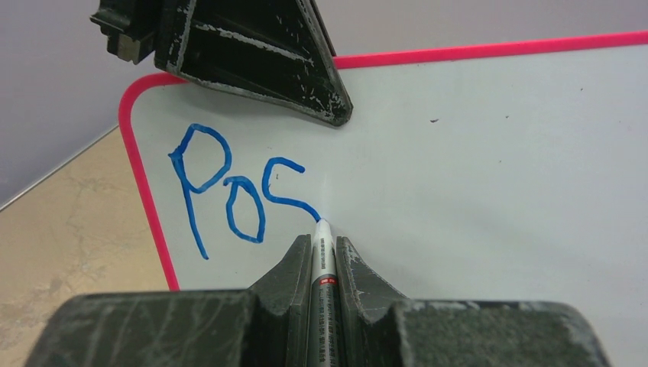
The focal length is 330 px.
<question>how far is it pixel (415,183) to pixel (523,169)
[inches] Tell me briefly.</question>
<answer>roughly 2.4 in</answer>
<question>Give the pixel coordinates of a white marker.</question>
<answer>(322,248)</answer>
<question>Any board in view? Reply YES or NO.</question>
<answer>YES</answer>
